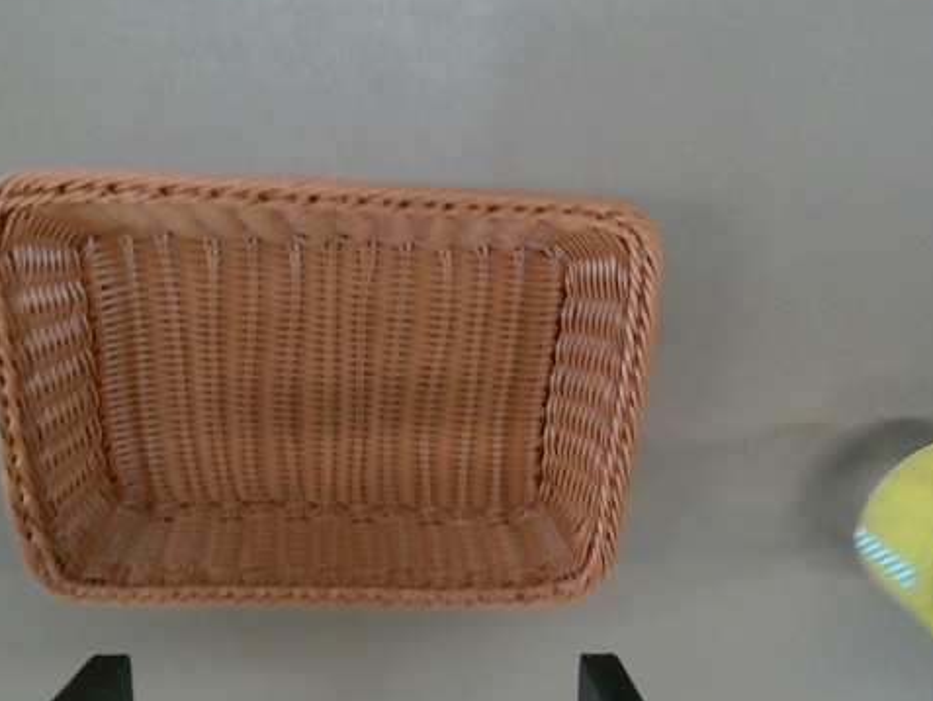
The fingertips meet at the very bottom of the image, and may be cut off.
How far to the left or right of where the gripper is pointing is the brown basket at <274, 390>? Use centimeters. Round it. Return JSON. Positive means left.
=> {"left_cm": 7}
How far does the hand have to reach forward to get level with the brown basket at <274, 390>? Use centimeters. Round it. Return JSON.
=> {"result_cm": 30}
